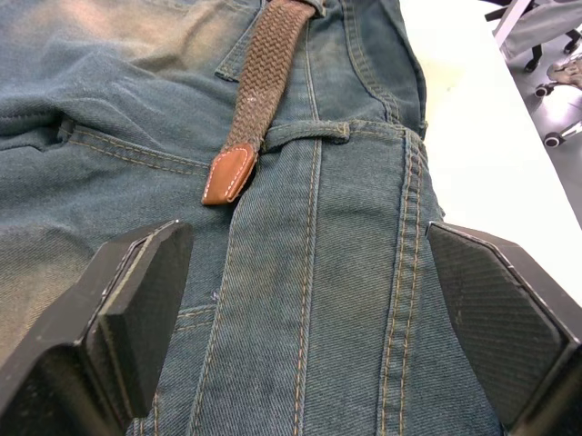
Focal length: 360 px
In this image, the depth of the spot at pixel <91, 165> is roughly 5.8 inches.
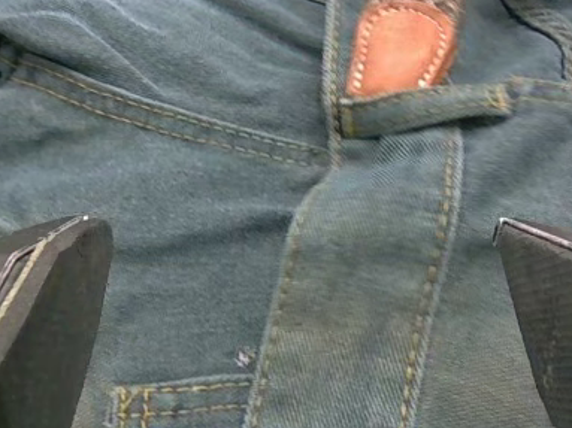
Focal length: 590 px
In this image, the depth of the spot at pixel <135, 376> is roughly 6.4 inches.
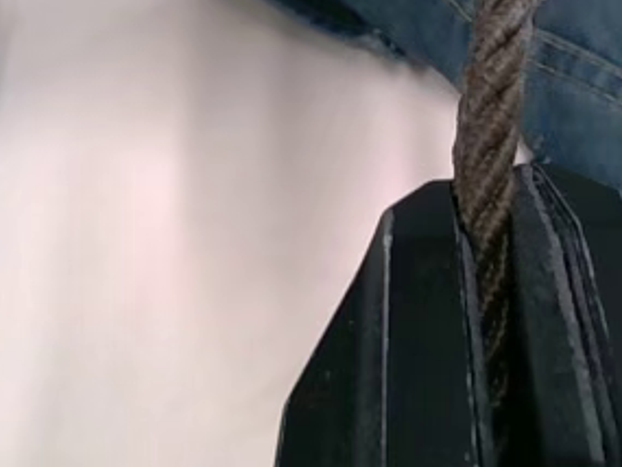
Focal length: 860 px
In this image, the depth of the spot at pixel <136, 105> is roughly 13.1 inches.
